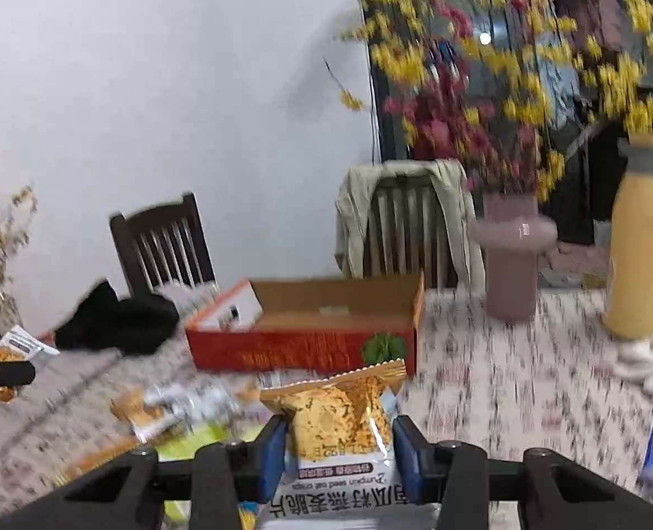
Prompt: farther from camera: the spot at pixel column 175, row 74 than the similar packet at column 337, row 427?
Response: yes

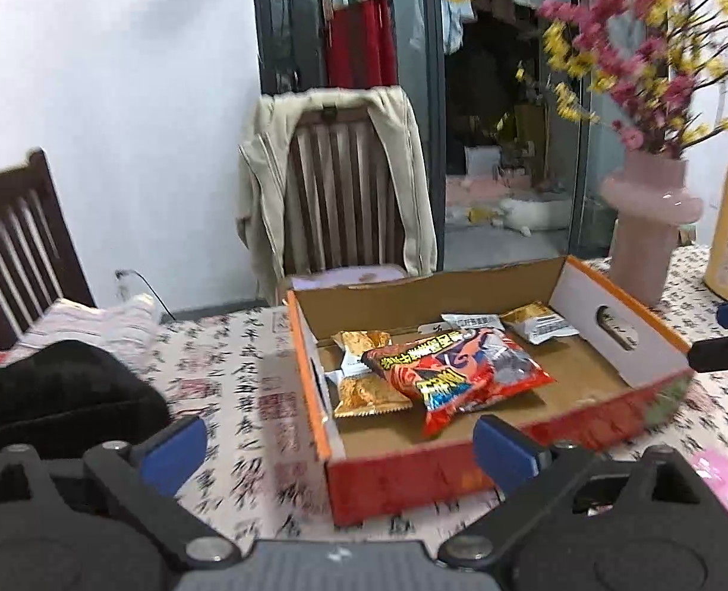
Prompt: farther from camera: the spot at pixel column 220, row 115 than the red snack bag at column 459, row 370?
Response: yes

